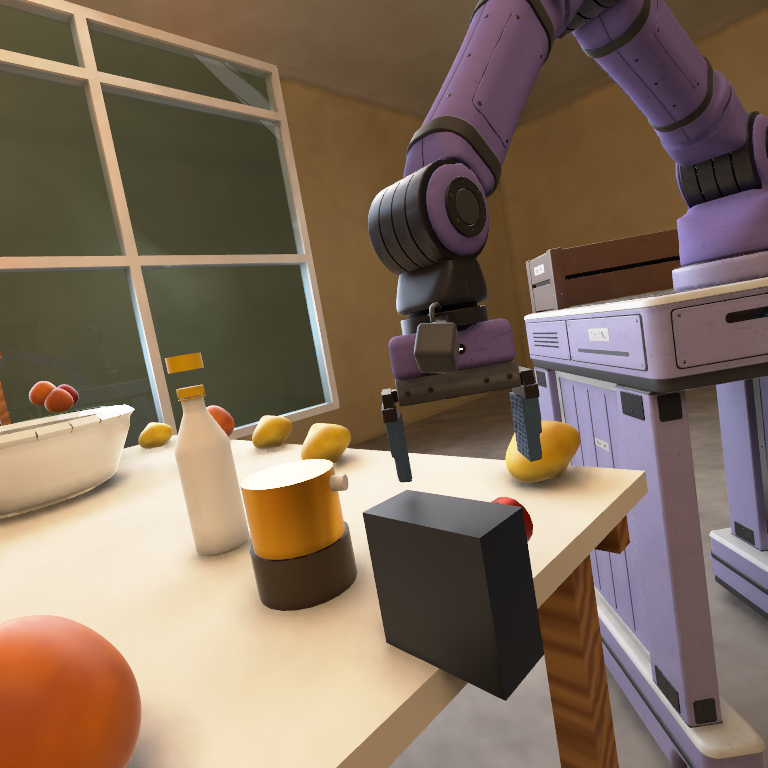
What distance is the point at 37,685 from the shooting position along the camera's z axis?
25.1 centimetres

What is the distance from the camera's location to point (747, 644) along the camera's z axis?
1.269 meters

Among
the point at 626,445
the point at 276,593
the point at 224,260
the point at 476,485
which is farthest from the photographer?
the point at 224,260

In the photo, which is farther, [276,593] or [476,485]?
[476,485]

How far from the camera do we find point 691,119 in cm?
68.5

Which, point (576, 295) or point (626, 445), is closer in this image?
point (626, 445)

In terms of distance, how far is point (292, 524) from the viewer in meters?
0.455

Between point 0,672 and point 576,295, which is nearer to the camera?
point 0,672

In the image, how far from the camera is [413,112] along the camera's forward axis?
5277mm

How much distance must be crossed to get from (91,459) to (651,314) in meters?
1.159

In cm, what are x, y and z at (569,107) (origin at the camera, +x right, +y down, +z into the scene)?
(220.5, -328.6, 572.2)

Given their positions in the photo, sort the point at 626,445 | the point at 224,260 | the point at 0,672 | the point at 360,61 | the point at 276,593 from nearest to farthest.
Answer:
the point at 0,672
the point at 276,593
the point at 626,445
the point at 224,260
the point at 360,61

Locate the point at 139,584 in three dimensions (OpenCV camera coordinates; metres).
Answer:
(-0.293, 0.241, 0.578)

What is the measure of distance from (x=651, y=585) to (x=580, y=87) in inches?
238.38

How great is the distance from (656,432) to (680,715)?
1.733ft

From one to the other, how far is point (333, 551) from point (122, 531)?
0.505m

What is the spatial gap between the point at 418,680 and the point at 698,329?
0.664 m

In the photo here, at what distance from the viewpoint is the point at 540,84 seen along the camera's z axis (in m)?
5.140

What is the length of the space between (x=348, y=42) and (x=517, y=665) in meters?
4.583

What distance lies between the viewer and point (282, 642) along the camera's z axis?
412mm

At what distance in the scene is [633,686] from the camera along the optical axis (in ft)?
3.431

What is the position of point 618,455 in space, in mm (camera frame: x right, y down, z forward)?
(480, 146, 986)

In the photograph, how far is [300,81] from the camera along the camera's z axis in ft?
14.037
